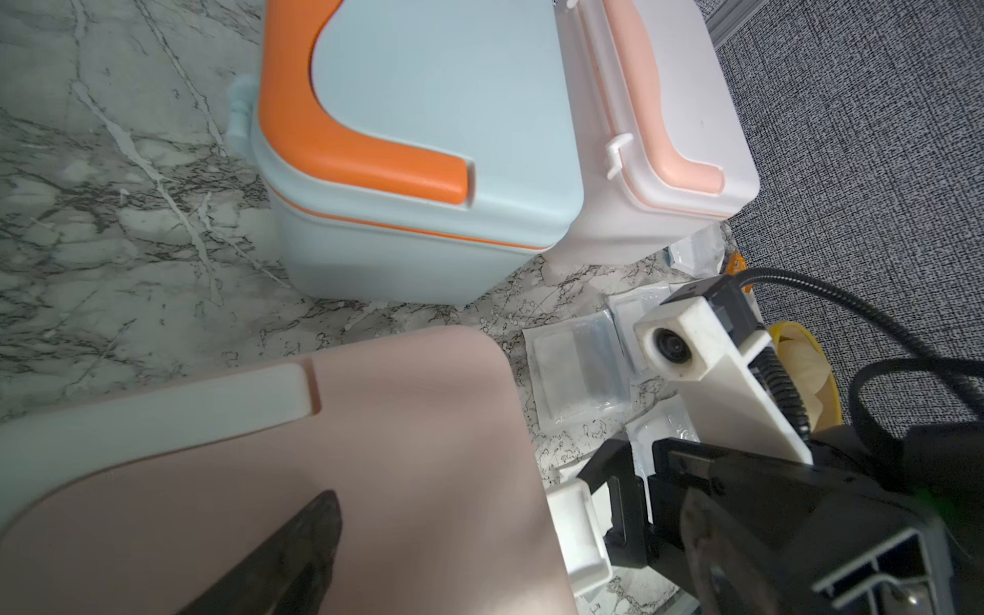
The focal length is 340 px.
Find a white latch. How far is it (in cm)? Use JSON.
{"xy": [616, 144], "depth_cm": 24.8}
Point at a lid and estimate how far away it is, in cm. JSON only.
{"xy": [415, 97], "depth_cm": 14.4}
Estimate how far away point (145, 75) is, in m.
0.229
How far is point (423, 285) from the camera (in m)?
0.239
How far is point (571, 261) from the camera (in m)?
0.362
